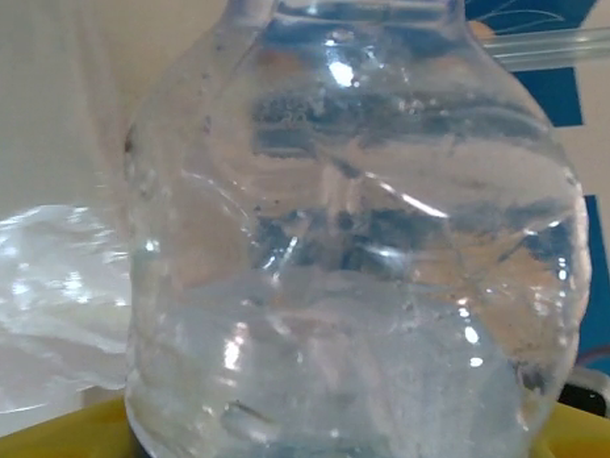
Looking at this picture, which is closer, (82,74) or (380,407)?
(380,407)

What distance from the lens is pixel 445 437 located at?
0.215 ft

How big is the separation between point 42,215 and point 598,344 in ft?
2.520

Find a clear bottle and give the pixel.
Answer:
[347, 236]

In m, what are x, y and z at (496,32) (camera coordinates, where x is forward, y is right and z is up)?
(0.769, 0.289, 0.297)

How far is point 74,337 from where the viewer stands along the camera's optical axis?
0.200 metres

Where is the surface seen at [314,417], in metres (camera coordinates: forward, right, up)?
(0.064, 0.001, -0.023)

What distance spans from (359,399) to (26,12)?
12.8 cm

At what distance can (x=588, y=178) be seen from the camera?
76.6cm

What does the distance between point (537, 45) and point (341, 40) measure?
81.1 cm

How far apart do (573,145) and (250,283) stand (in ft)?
2.719

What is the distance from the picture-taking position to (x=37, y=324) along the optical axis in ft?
0.622

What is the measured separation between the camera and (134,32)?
0.369 meters

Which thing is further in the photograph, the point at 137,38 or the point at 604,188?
the point at 604,188

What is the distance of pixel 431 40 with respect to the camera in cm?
9.2

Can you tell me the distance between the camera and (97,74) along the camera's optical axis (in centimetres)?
14.1

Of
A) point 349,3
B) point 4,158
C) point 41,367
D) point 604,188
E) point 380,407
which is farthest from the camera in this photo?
point 604,188

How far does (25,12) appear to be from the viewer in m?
0.131
